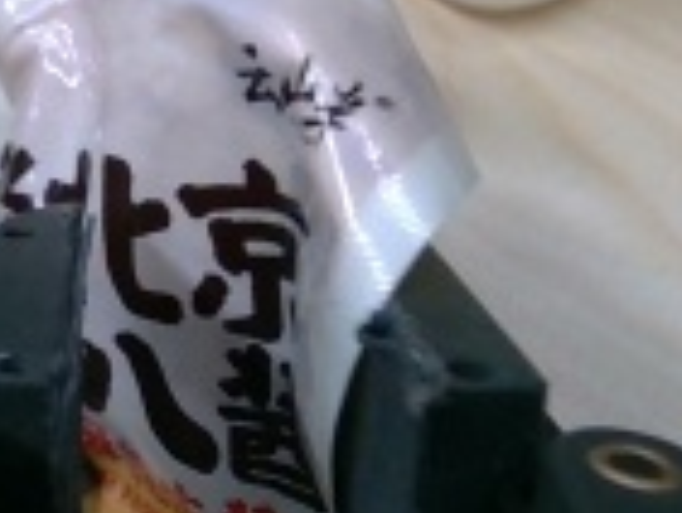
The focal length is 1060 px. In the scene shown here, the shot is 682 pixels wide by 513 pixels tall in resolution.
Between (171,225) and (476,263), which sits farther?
(476,263)

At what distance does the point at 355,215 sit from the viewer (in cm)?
9.1

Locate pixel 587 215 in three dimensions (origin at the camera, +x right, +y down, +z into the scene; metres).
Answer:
(0.049, -0.009, 0.234)

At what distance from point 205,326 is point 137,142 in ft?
0.059

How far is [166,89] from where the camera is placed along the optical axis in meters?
0.096

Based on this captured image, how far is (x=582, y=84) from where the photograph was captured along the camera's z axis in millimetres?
254

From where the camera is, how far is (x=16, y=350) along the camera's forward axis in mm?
73

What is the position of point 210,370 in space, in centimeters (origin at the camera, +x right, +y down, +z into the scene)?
(-1.2, 1.0, 9.4)

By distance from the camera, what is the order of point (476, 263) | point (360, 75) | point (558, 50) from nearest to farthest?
point (360, 75)
point (476, 263)
point (558, 50)

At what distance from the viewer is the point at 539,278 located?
228mm

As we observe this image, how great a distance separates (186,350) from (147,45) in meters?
0.029

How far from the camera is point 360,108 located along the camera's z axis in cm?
9.2

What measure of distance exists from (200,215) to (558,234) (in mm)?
149

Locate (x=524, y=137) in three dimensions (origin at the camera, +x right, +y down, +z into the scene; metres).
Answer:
(0.039, -0.027, 0.249)

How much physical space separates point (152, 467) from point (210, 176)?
0.087ft

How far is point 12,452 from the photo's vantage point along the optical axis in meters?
0.072

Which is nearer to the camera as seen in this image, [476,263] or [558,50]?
[476,263]

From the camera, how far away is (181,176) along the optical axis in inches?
3.73

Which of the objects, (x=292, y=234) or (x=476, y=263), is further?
(x=476, y=263)

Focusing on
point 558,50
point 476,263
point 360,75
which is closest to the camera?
point 360,75

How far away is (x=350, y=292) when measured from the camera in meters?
0.090
